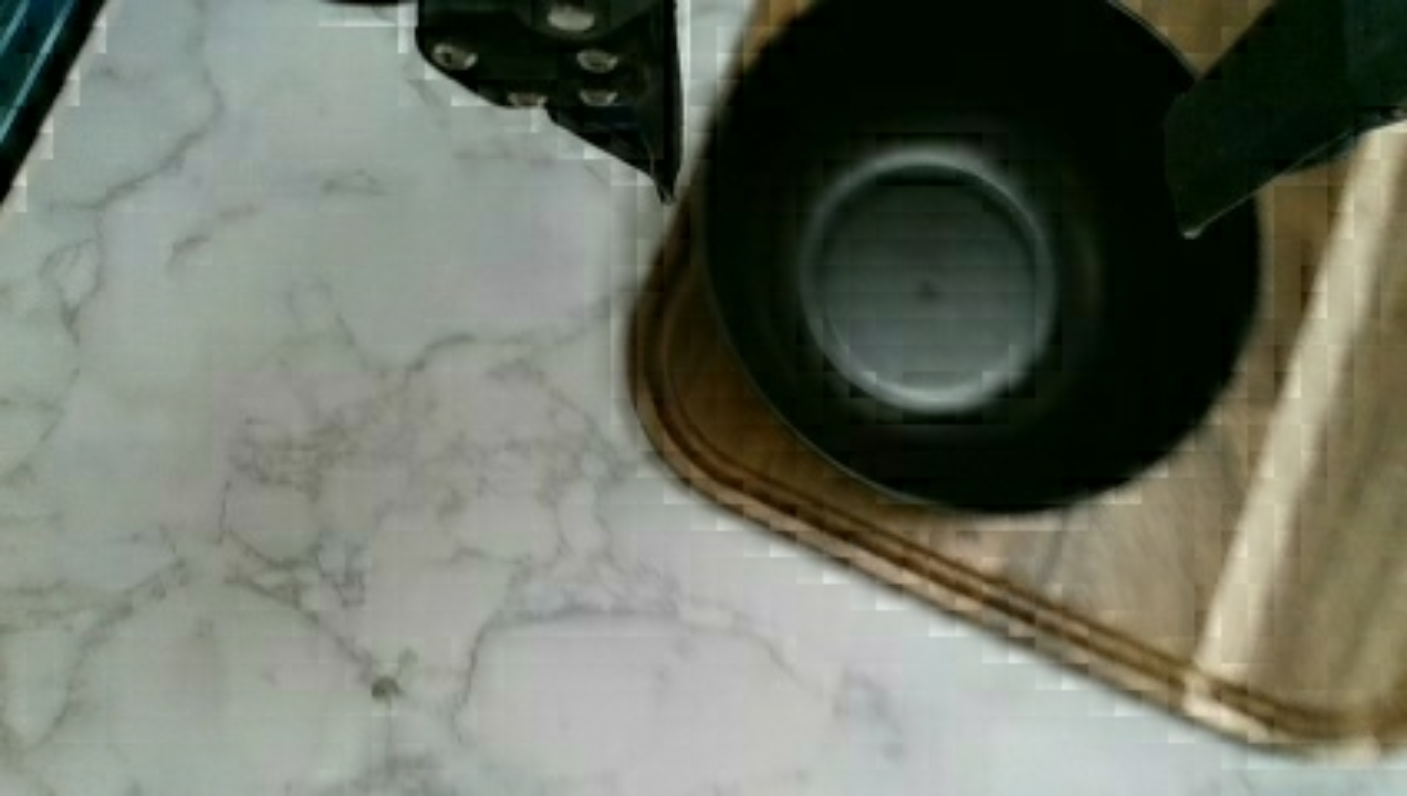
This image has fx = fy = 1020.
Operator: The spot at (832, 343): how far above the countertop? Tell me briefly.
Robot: It's 0.017 m up.
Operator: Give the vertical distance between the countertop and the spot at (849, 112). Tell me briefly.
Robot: It's 0.037 m up.
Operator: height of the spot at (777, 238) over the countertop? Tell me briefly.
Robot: It's 0.032 m up.
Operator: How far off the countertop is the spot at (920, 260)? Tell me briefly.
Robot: Its height is 0.016 m.
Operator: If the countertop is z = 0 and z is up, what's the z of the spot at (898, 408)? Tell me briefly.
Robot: It's 0.017 m up.
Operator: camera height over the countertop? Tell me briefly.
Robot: The camera is at 0.370 m.
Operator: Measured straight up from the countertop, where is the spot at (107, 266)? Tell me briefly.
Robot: Its height is 0.000 m.
